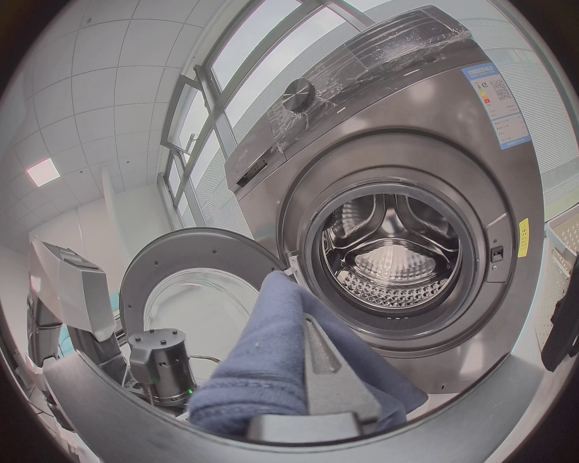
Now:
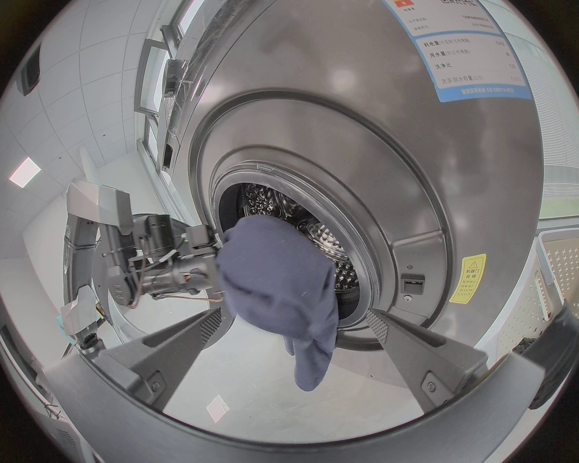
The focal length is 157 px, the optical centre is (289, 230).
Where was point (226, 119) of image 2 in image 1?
[365, 139]
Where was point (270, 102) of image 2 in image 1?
[415, 134]
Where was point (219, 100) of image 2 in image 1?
[364, 124]
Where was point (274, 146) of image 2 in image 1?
[410, 164]
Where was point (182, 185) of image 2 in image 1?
[258, 203]
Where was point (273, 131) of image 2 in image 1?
[413, 154]
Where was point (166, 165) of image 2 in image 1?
[238, 183]
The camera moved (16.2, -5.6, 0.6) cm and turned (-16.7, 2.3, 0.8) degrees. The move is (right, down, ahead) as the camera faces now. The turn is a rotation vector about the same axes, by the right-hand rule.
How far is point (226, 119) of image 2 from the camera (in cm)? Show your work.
Match in image 1: (365, 139)
Lens distortion: too large to triangulate
Depth ≈ 13.6 cm
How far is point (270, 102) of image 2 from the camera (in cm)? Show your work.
Match in image 1: (415, 134)
Lens distortion: too large to triangulate
Depth ≈ 10.1 cm
